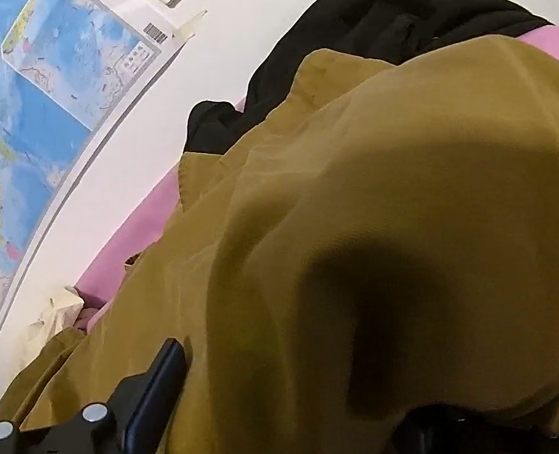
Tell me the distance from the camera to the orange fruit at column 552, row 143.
orange fruit not visible
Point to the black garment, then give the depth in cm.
column 382, row 21, 24.4 cm
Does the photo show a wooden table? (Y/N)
N
